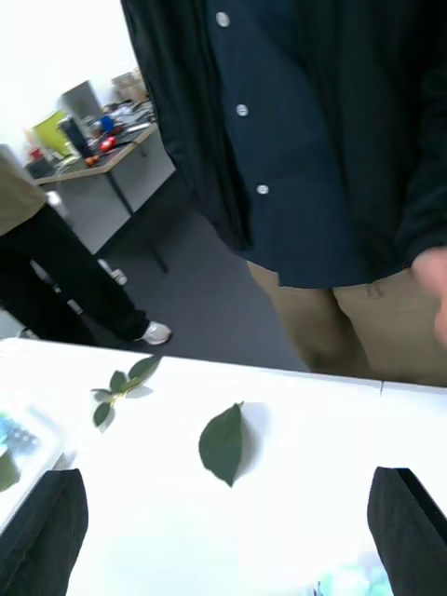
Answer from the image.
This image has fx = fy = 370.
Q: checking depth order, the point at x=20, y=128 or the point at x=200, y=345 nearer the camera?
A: It's the point at x=200, y=345.
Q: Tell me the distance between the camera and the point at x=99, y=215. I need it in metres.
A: The camera is 2.76 m from the point at x=99, y=215.
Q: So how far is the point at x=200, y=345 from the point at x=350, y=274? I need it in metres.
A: Looks like 1.29 m.
